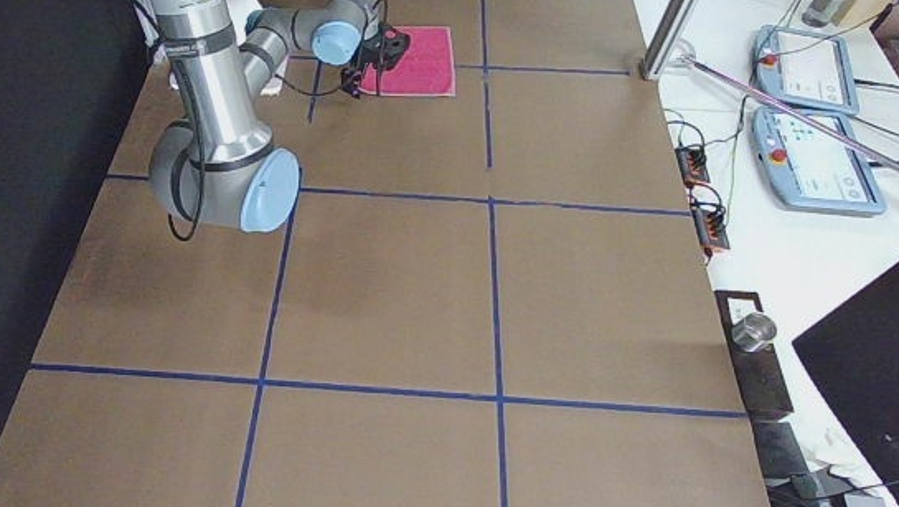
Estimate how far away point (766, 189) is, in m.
1.383
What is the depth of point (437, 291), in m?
1.122
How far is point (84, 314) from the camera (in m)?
1.095
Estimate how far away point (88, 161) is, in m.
1.380
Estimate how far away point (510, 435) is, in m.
0.975
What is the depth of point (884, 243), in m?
1.305
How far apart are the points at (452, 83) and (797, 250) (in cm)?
82.1
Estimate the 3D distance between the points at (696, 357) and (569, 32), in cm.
86.7
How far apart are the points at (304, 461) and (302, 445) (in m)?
0.025
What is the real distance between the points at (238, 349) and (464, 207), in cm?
51.6
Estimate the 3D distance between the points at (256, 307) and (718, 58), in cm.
138.9
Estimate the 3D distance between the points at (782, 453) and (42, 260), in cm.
140.8
